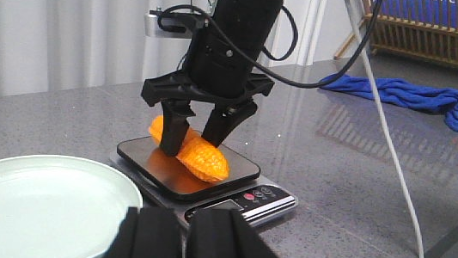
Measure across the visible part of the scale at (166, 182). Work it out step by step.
Actual size ≈ 18.4 cm
Opposite edges: (131, 178), (293, 195)
Size in the image = √((293 - 131)² + (195 - 178)²) = 163 px
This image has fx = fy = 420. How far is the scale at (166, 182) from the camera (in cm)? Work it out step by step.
Depth = focal length · actual size / size in the image = 420 · 18.4 / 163 = 47.4 cm
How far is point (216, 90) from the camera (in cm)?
40.7
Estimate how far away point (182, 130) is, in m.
0.443
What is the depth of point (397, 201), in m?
0.531
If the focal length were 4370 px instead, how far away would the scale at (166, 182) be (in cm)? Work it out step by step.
Depth = focal length · actual size / size in the image = 4370 · 18.4 / 163 = 493.3 cm
